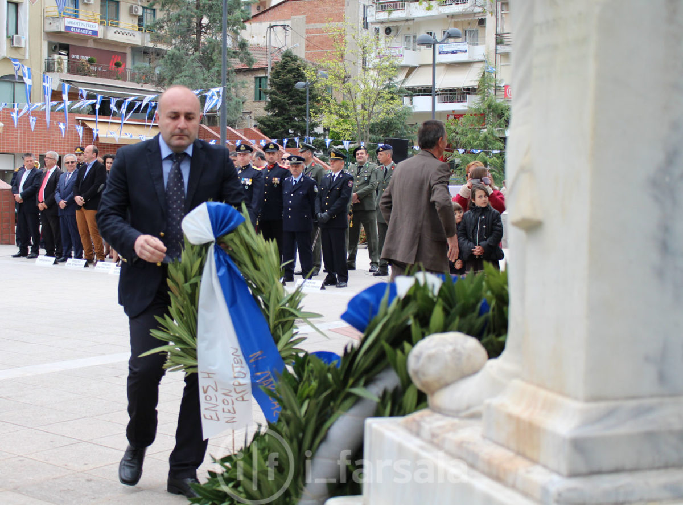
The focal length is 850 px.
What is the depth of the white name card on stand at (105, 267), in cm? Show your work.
Endpoints: (96, 262), (114, 265)
True size: about 34.3 cm
Size in pixels = sqrt((114 - 96)^2 + (265 - 262)^2) = 18 px
Depth = focal length * true size / size in pixels = 850 * 34.3 / 18 = 1619.7 cm
